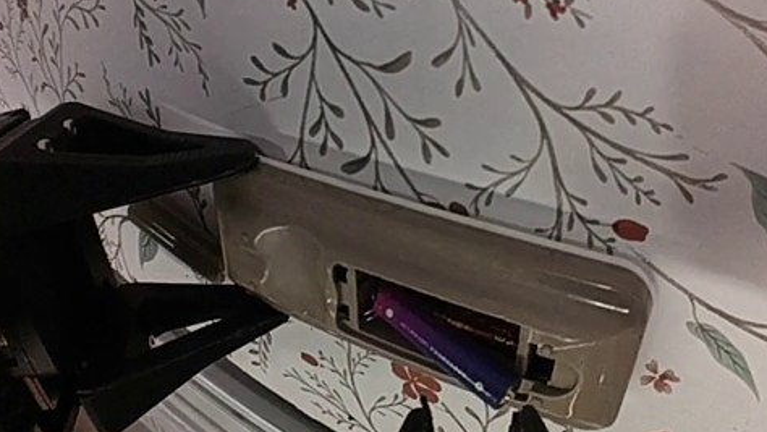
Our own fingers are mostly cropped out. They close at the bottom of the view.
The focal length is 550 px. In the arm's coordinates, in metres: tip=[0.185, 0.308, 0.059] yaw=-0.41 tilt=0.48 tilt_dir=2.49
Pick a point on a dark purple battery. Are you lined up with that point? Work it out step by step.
Dark purple battery: at (449, 347)
Where the gripper would land: (532, 334)
Offset right in the image ≈ -0.020 m
Offset up in the image ≈ -0.007 m
Image right, in the arm's axes = (cos(yaw), sin(yaw)) = (cos(-0.41), sin(-0.41)) = (0.917, -0.399)
Image up, in the arm's axes = (-sin(yaw), cos(yaw)) = (0.399, 0.917)
Move = offset right × image right + offset up × image up = -0.020 × (0.917, -0.399) + (-0.007) × (0.399, 0.917) = (-0.021, 0.002) m
Target = tip + move = (0.185, 0.308) + (-0.021, 0.002) = (0.164, 0.310) m
Length of the move = √((-0.021)² + 0.002²) = 0.021 m
Lined up (within 0.02 m)? 0.021 ≥ 0.02, so no
